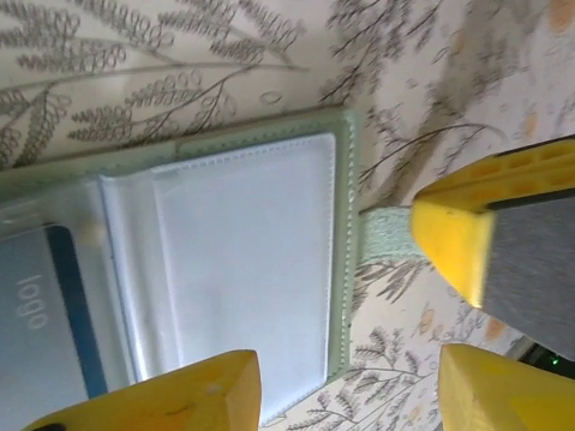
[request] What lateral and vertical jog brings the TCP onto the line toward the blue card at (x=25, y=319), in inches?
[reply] 2.6 in to the left, 0.3 in up
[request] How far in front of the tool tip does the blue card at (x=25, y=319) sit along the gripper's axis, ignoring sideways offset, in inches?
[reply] approximately 0.2 in
